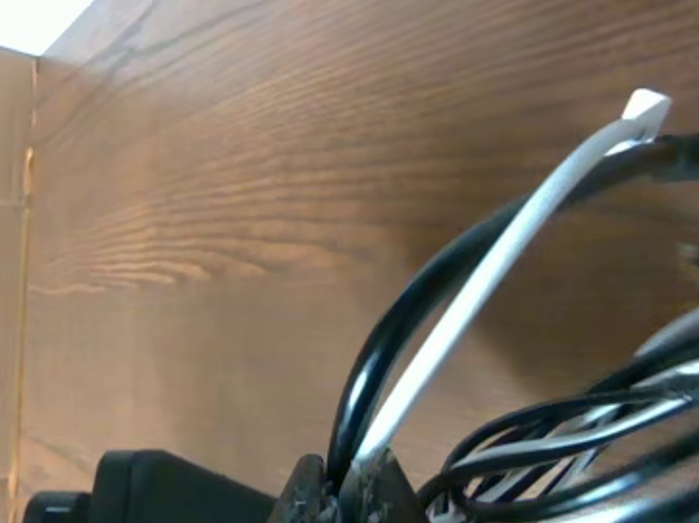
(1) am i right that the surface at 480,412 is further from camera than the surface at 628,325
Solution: yes
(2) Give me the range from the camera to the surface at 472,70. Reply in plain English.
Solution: 320mm, roughly.
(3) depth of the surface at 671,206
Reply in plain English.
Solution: It's about 244mm away.
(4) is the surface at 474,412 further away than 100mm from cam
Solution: yes
